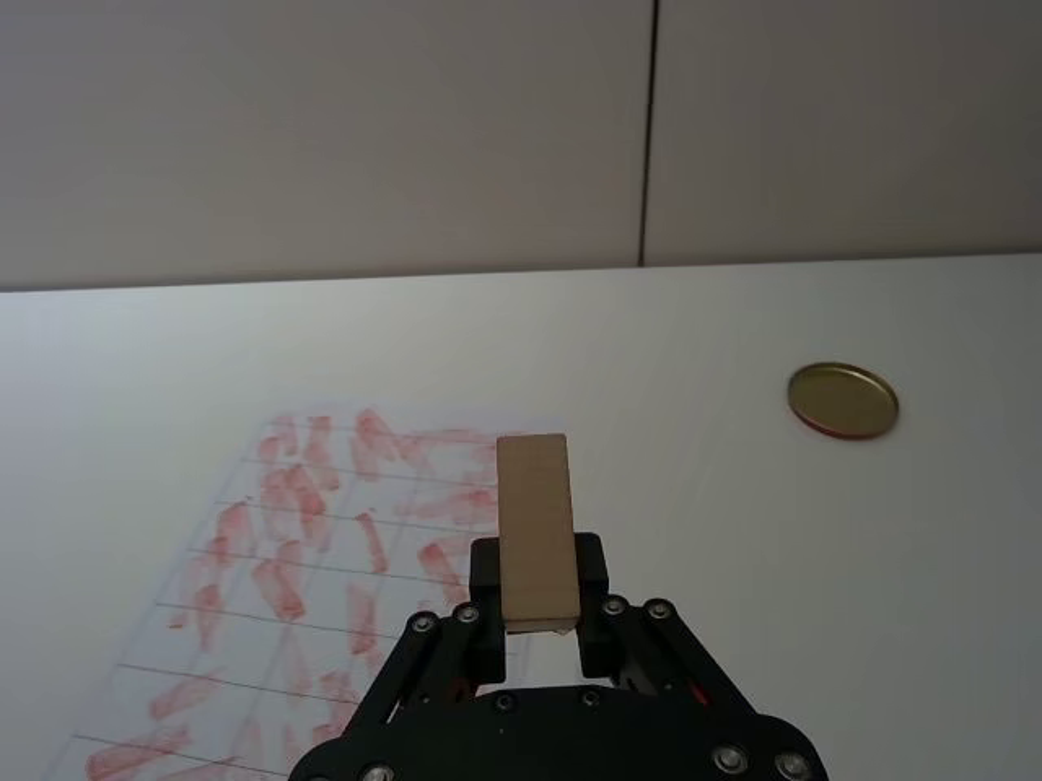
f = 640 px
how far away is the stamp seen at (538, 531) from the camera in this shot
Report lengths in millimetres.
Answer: 159
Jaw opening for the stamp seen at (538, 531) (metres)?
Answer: 0.019
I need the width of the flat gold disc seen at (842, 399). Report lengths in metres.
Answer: 0.064
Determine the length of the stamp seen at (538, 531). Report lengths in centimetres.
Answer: 4.9
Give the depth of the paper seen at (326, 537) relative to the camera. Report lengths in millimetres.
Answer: 355
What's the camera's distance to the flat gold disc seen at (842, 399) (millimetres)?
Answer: 397
